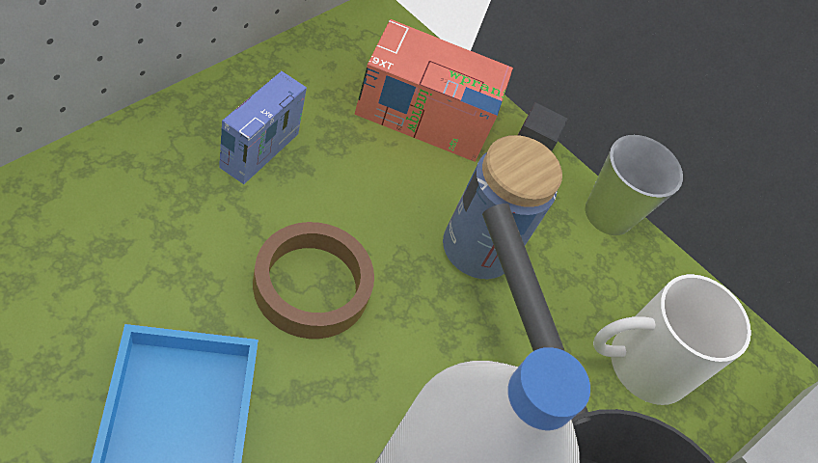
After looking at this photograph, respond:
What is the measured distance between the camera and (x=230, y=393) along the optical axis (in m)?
0.605

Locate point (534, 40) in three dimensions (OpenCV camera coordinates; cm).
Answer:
(19.1, -29.1, 120.2)

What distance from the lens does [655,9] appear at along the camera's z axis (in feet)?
3.392

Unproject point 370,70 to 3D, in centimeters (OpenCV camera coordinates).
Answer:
(-3.6, -15.0, 74.0)

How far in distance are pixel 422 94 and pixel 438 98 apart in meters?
0.016

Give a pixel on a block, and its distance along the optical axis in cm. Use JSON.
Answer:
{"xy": [543, 125], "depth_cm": 79.2}

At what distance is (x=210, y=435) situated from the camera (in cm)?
58.4

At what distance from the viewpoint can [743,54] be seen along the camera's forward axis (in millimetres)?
981

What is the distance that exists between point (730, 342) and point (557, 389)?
0.399 m

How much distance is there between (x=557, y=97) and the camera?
1.230 m

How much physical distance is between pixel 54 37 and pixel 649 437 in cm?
54.5

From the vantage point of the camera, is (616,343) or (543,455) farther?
(616,343)

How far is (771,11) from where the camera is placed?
93.0 centimetres

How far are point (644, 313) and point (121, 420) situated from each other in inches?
16.55

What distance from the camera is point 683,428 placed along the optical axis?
0.683 metres

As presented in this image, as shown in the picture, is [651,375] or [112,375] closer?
[112,375]

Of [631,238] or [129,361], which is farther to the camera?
[631,238]

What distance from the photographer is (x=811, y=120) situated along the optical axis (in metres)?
0.963
